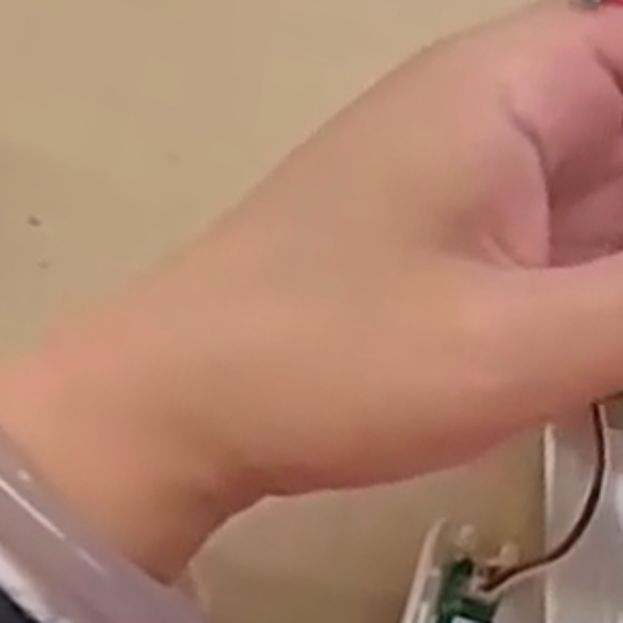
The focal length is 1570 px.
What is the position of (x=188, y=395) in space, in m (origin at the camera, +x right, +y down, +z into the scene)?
(-0.019, 0.013, 0.239)

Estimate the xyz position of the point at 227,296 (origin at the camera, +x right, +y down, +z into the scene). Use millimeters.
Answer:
(-13, -2, 239)

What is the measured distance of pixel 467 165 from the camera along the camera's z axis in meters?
0.237

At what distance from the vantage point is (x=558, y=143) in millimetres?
242

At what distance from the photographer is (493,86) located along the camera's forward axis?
0.785ft

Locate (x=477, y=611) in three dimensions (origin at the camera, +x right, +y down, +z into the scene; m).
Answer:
(0.035, 0.064, 0.333)

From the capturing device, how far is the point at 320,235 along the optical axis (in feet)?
0.783

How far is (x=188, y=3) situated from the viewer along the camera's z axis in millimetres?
411

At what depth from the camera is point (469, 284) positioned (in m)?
0.231

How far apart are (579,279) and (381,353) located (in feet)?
0.103

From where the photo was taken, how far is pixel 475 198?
0.236 metres

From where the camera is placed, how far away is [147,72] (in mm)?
401

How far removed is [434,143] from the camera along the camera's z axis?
23.9 cm

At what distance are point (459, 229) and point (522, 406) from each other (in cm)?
2.8
